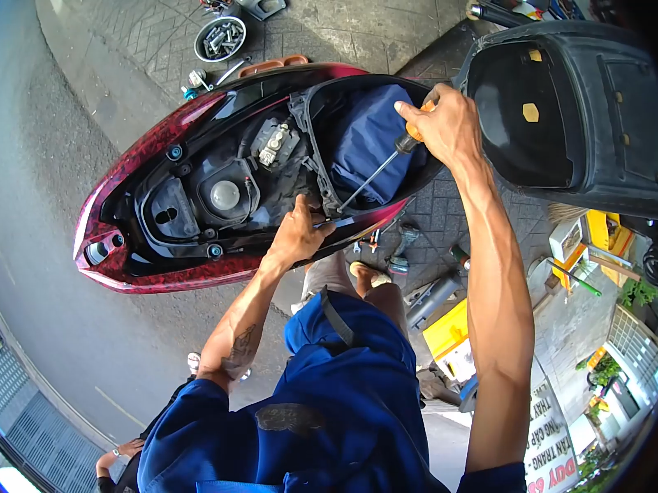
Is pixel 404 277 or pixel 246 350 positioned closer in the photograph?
pixel 246 350

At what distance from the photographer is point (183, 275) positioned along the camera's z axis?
0.409 meters

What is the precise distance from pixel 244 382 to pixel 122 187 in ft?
6.110

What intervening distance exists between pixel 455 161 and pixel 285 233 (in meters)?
0.264

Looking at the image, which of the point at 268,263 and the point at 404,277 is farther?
the point at 404,277

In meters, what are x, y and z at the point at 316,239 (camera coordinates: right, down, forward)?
(-0.019, -0.011, 0.394)

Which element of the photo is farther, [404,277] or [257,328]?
[404,277]

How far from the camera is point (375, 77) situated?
52.1cm

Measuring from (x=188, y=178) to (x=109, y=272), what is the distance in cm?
24.7

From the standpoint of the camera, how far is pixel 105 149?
1.154m

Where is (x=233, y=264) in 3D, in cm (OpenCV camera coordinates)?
(-17.4, 3.4, 44.1)

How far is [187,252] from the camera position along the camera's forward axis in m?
0.439

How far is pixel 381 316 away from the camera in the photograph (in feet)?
1.722

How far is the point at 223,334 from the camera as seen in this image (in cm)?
35.6

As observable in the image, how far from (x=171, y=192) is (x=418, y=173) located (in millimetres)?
551

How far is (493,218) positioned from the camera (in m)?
0.233

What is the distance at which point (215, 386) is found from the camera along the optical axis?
0.293 metres

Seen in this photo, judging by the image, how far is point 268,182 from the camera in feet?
1.595

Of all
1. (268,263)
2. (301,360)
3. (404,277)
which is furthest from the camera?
(404,277)

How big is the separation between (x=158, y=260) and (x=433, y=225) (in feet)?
4.139

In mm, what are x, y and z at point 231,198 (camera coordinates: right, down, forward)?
(-180, -90, 443)

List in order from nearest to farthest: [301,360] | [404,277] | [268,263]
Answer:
[268,263]
[301,360]
[404,277]

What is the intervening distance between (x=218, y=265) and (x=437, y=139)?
0.404 m
